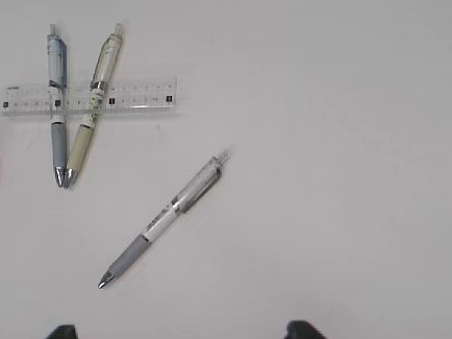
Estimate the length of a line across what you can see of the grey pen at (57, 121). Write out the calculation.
True span ~ 13.5 cm
Edges: (56, 33), (58, 185)
Apparent span = sqrt((58 - 56)**2 + (185 - 33)**2) = 152 px
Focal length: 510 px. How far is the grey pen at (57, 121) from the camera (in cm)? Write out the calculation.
Distance from the camera = focal length * true span / apparent span = 510 * 13.5 / 152 = 45.3 cm
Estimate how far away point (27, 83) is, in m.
0.460
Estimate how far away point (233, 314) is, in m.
0.386
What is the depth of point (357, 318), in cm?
36.4
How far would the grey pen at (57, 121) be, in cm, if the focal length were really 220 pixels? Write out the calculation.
Distance from the camera = focal length * true span / apparent span = 220 * 13.5 / 152 = 19.5 cm
